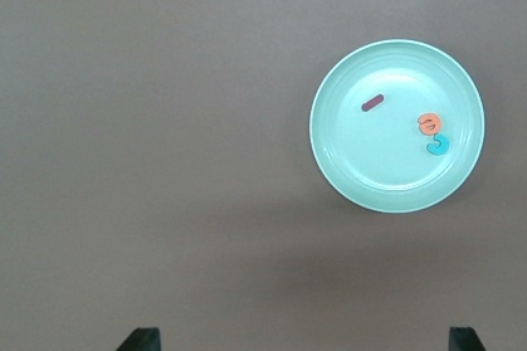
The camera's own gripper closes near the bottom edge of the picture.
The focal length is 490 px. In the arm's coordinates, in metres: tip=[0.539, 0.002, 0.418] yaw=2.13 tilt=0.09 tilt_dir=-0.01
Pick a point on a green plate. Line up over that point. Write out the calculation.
Green plate: at (376, 155)
Where the gripper would land: (345, 148)
Offset right in the image ≈ 0.037 m
Offset up in the image ≈ -0.009 m
Image right, in the arm's axes = (cos(yaw), sin(yaw)) = (cos(2.13), sin(2.13)) = (-0.531, 0.848)
Image up, in the arm's axes = (-sin(yaw), cos(yaw)) = (-0.848, -0.531)
Move = offset right × image right + offset up × image up = 0.037 × (-0.531, 0.848) + (-0.009) × (-0.848, -0.531) = (-0.012, 0.036) m
New position = tip + move = (0.539, 0.002) + (-0.012, 0.036) = (0.527, 0.038) m
Distance to move = √((-0.012)² + 0.036²) = 0.038 m
Lined up already (within 0.02 m)? 0.038 ≥ 0.02, so no
